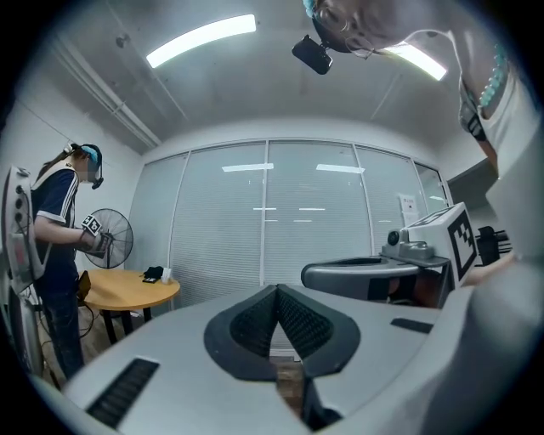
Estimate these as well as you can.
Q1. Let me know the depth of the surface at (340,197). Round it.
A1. 1.23 metres

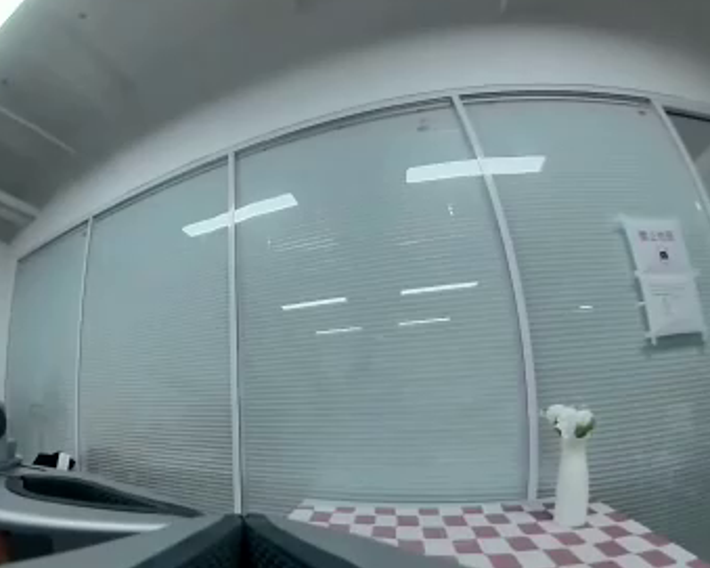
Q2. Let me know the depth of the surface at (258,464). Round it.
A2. 1.05 metres

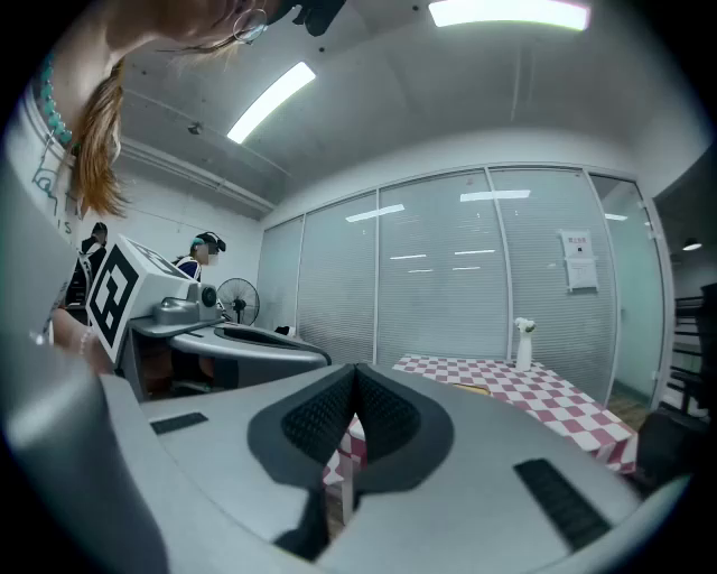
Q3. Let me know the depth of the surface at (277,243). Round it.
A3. 2.47 metres

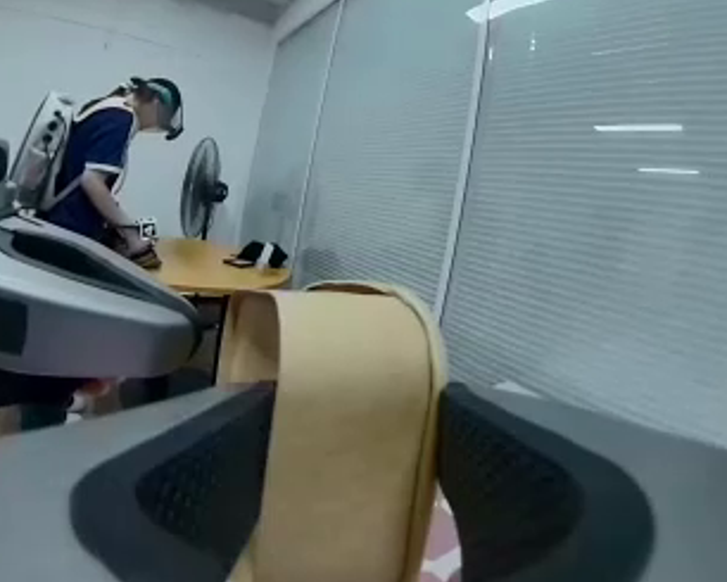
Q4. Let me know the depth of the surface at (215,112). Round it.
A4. 2.54 metres

